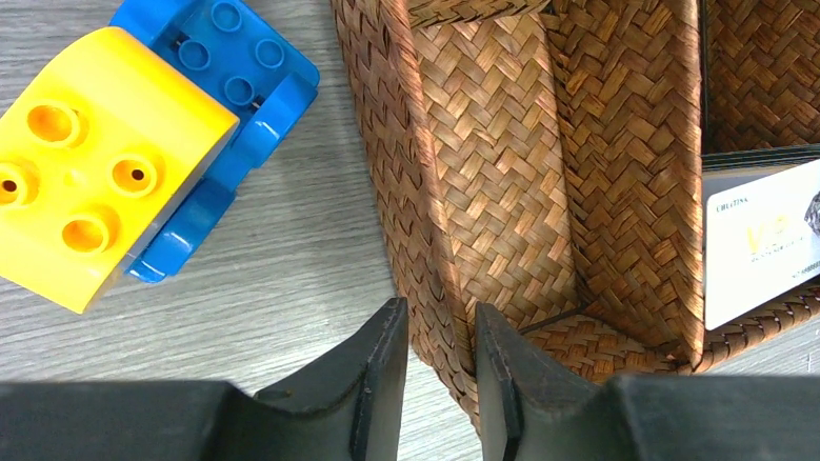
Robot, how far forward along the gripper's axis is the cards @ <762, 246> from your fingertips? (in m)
Roughly 0.04 m.
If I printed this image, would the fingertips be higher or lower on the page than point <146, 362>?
In the image, the fingertips appear higher than point <146, 362>.
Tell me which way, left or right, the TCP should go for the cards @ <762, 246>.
Confirmed: right.
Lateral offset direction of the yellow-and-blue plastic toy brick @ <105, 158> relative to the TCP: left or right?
Should be left.
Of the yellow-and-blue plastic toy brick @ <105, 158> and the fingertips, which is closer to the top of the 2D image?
The yellow-and-blue plastic toy brick @ <105, 158> is nearer the top of the 2D image than the fingertips.
